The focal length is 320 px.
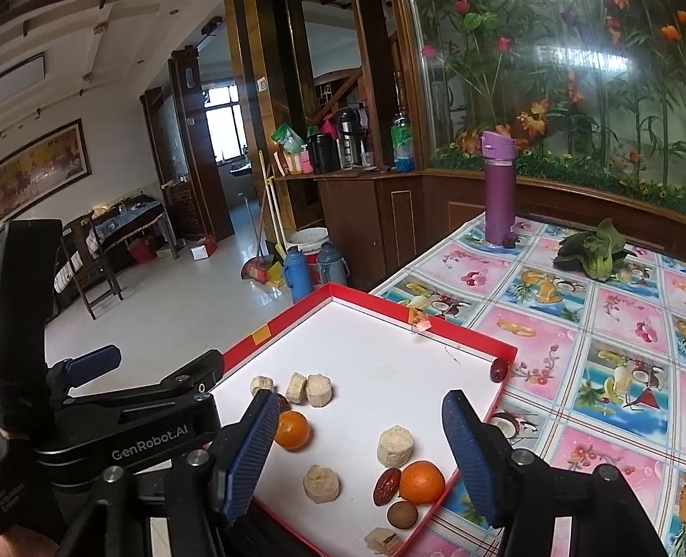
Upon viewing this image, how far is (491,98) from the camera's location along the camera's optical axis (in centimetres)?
114.9

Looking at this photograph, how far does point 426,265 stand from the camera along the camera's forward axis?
509 mm

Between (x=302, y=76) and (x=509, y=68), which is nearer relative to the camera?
(x=509, y=68)

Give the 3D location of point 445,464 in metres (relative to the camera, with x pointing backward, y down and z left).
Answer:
(-0.211, 0.147, -0.081)

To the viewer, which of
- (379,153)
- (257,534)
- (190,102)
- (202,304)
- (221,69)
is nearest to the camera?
(257,534)

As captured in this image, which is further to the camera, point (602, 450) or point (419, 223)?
point (419, 223)

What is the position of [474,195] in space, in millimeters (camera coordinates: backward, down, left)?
(-1345, -398, -600)

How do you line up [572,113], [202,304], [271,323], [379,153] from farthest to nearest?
1. [202,304]
2. [379,153]
3. [572,113]
4. [271,323]

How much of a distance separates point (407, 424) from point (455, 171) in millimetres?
1378

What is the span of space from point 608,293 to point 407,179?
1.259m

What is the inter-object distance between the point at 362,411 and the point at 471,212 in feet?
4.408

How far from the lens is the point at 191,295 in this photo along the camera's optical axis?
2.359 meters

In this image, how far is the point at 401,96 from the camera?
1492 mm

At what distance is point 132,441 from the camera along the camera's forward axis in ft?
0.276

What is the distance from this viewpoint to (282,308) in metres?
1.944

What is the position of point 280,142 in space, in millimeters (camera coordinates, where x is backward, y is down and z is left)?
(-1864, -875, 401)

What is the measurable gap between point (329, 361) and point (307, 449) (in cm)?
11.4

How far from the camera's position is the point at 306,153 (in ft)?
5.827

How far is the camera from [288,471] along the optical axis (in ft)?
0.726

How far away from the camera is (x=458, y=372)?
0.983 ft

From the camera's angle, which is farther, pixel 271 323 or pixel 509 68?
pixel 509 68

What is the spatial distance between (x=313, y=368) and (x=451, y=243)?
1.252ft

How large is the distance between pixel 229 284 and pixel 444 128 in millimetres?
1897
